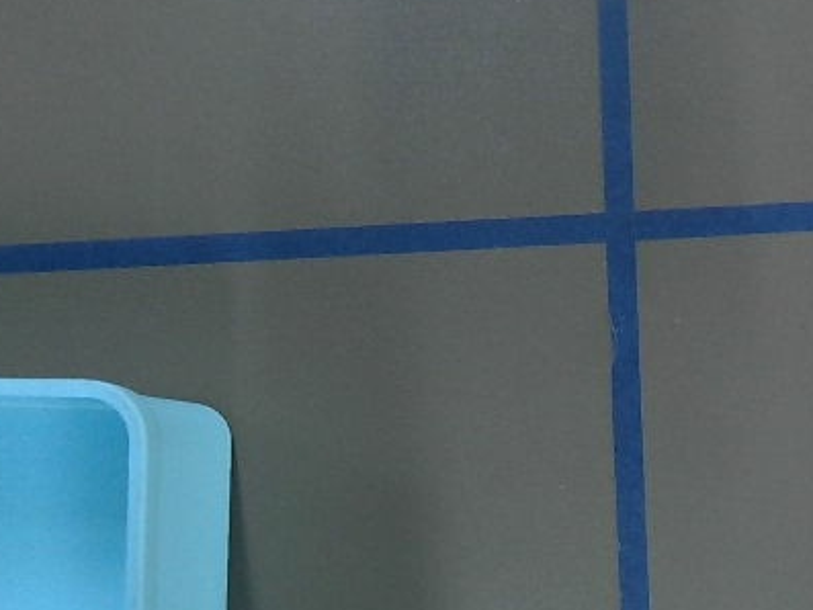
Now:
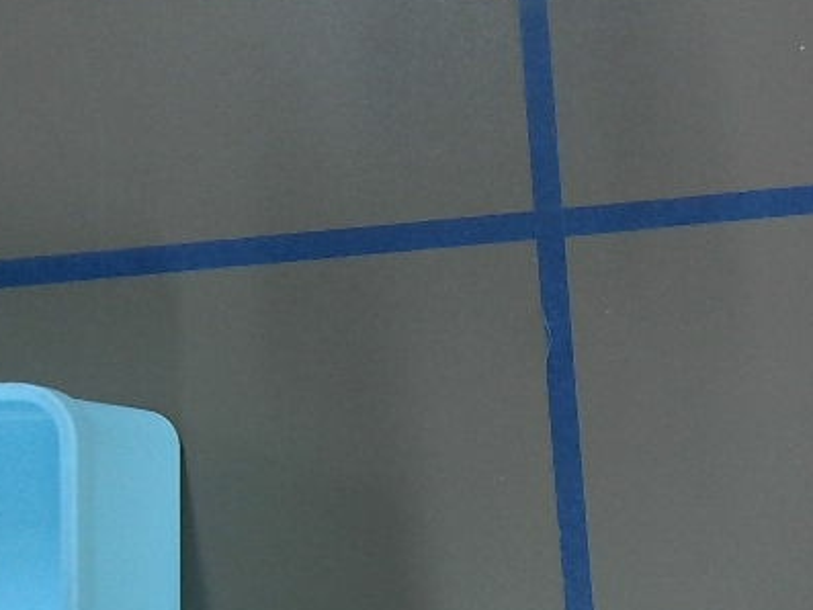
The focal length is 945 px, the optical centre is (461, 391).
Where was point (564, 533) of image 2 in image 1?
[623, 545]
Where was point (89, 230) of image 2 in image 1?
[143, 215]
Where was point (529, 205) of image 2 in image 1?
[599, 206]
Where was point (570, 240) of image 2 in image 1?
[641, 244]
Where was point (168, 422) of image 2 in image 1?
[221, 417]
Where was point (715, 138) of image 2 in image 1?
[796, 144]
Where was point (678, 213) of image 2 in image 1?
[754, 221]
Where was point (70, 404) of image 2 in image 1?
[140, 403]
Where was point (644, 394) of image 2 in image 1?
[711, 405]
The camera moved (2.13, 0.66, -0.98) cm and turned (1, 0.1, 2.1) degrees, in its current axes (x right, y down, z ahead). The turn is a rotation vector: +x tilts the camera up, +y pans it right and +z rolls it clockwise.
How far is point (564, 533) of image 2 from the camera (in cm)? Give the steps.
Same point in image 1: (623, 545)
Lens distortion: small
With the camera's turn undone = (623, 545) rotated by (-1, -0.1, -2.1) degrees = (628, 556)
Parallax in x = 628 - 564 = 64 px
Pixels from centre = 628 - 461 = 167 px
Depth = (focal length · move right - pixels from centre · move ahead) / parallax = (945 · 2.13 - 167 · (-0.98)) / 64 = (2012.85 - (-163.66)) / 64 = 2176.51 / 64 = 34.0 cm
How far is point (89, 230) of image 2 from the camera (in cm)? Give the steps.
Same point in image 1: (143, 215)
Lens distortion: small
With the camera's turn undone = (143, 215) rotated by (-1, -0.1, -2.1) degrees = (136, 244)
Parallax in x = 136 - 89 = 47 px
Pixels from centre = 136 - 461 = -325 px
Depth = (focal length · move right - pixels from centre · move ahead) / parallax = (945 · 2.13 - (-325) · (-0.98)) / 47 = (2012.85 - 318.5) / 47 = 1694.35 / 47 = 36.0 cm
